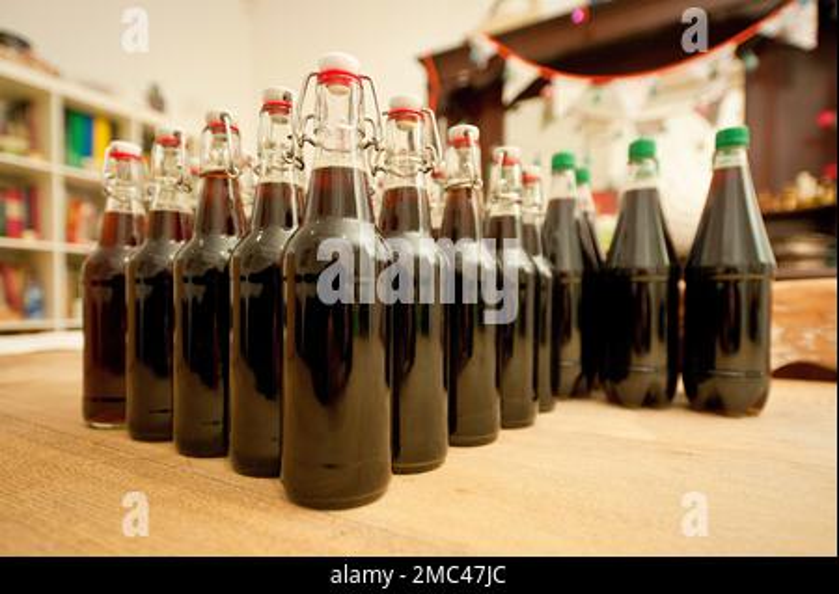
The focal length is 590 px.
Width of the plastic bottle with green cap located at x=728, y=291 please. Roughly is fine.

Close to 8cm.

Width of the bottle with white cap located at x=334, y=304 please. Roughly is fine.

Close to 6cm.

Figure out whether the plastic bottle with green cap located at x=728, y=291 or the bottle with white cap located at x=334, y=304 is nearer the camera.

The bottle with white cap.

